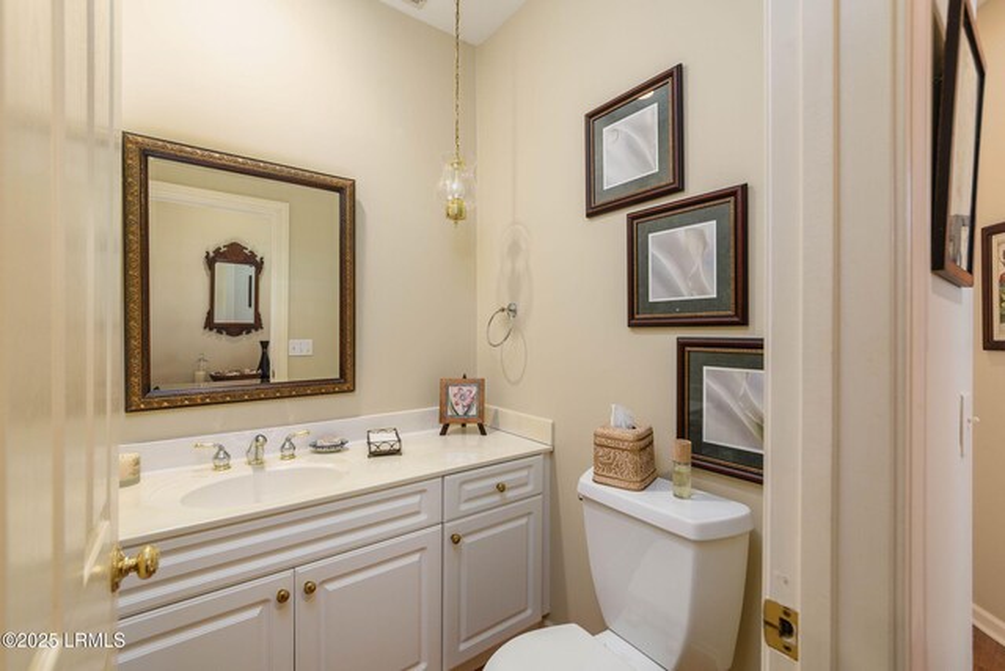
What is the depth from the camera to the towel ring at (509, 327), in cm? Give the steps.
Edge pixels: (508, 302), (497, 348)
Physical span across the view ~ 22.1 cm
Span in the image = sqrt((508 - 497)**2 + (348 - 302)**2) = 47 px
Focal length ~ 430 px
Distance = focal length * physical span / span in the image = 430 * 22.1 / 47 = 202.2 cm
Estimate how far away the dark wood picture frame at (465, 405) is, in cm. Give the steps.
Edge pixels: (444, 378), (444, 435)
Physical span across the view ~ 26.3 cm
Span in the image = 435 - 378 = 57 px
Distance = focal length * physical span / span in the image = 430 * 26.3 / 57 = 198.4 cm
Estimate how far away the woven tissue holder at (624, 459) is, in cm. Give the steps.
Edge pixels: (592, 459), (655, 459)
Physical span across the view ~ 19.5 cm
Span in the image = 655 - 592 = 63 px
Distance = focal length * physical span / span in the image = 430 * 19.5 / 63 = 133.1 cm
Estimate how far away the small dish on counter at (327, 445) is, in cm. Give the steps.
Edge pixels: (310, 447), (348, 442)
Physical span across the view ~ 15.1 cm
Span in the image = sqrt((348 - 310)**2 + (447 - 442)**2) = 38 px
Distance = focal length * physical span / span in the image = 430 * 15.1 / 38 = 170.9 cm
